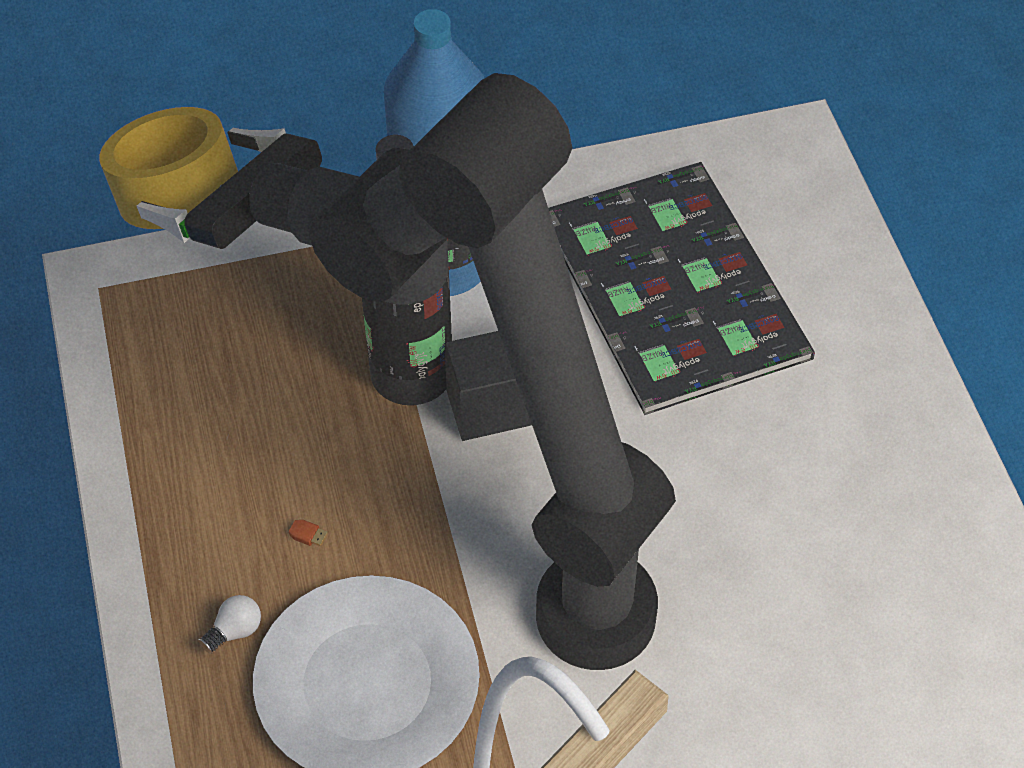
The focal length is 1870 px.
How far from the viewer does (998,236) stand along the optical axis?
9.836 feet

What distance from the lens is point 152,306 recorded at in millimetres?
1756

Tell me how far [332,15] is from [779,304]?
1.738 metres

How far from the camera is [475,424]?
1653mm

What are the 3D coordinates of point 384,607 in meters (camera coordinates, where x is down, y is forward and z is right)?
(0.186, 1.563, -0.106)

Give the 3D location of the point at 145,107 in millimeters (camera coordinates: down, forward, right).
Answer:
(-466, 3159, -618)

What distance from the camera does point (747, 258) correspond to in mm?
1773

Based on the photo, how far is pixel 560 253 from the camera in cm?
124.3

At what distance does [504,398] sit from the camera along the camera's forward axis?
5.354 ft

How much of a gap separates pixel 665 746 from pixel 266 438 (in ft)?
1.481

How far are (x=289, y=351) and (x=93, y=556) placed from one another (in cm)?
26.4

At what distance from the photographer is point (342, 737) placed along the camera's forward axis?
1.502m

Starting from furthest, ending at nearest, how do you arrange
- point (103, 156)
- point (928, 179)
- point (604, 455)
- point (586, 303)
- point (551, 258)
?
point (928, 179) → point (586, 303) → point (103, 156) → point (604, 455) → point (551, 258)

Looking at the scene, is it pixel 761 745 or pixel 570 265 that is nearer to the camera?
pixel 761 745

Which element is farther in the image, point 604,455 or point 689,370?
point 689,370

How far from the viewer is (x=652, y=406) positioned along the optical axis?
1683 mm

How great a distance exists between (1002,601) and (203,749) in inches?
26.51
